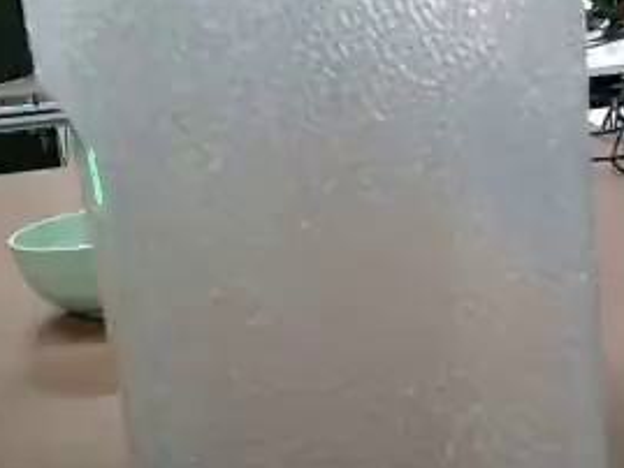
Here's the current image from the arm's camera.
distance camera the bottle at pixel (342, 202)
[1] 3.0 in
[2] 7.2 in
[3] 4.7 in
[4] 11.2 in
[3] 4.7 in
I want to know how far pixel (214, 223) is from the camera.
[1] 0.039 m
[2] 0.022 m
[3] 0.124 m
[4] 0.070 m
[3] 0.124 m
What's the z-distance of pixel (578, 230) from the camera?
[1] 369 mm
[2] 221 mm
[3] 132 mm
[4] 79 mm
[3] 132 mm
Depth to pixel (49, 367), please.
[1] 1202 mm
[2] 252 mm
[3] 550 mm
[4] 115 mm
[3] 550 mm
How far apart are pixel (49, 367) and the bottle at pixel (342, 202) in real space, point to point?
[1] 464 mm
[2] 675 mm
[1] 464 mm
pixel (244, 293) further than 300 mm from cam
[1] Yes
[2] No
[2] No
